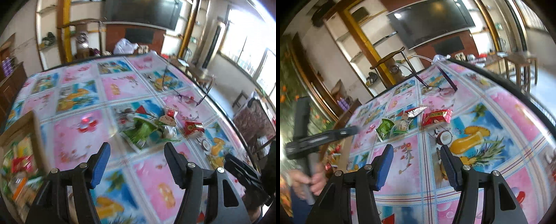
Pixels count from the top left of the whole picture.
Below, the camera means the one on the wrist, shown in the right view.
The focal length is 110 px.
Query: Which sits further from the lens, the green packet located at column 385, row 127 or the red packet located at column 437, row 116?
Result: the green packet
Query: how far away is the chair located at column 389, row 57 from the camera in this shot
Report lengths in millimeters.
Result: 989 millimeters
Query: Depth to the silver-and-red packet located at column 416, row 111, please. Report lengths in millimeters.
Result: 266 millimeters
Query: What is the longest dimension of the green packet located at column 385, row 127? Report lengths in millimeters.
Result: 59 millimeters
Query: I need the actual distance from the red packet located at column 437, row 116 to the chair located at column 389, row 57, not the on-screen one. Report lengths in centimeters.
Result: 108.0 centimeters
